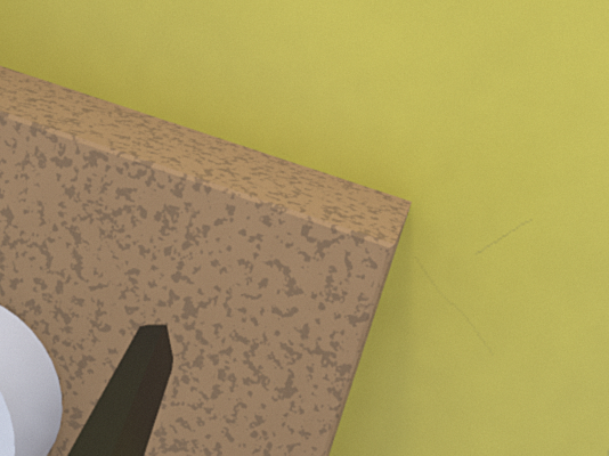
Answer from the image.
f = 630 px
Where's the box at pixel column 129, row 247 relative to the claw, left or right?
left
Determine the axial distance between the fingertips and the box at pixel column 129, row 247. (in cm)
2.5 centimetres
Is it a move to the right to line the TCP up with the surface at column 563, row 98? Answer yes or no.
yes
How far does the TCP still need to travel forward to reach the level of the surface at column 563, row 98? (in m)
0.063 metres
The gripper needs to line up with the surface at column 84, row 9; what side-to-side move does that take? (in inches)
3.4 inches left
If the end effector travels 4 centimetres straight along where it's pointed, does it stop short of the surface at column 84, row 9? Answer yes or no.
yes
